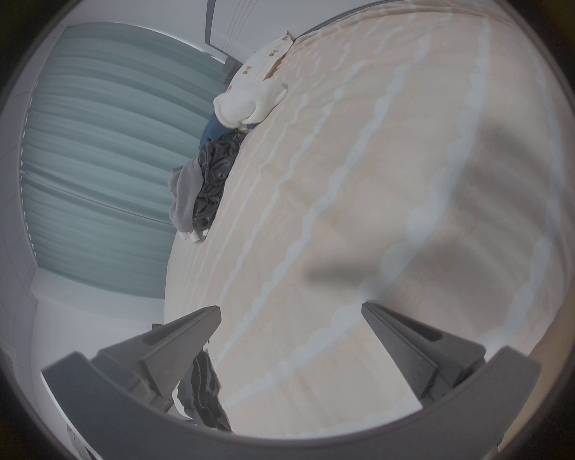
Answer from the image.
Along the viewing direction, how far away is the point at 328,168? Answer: Approximately 14.3 centimeters.
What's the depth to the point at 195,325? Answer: Somewhere near 6.1 centimeters.
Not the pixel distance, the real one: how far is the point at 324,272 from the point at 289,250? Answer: The distance is about 4.7 centimeters.
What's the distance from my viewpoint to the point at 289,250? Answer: 15.6 centimeters from the camera.
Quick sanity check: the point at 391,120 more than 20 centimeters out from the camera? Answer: no
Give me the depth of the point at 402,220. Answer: Roughly 8.5 centimeters.
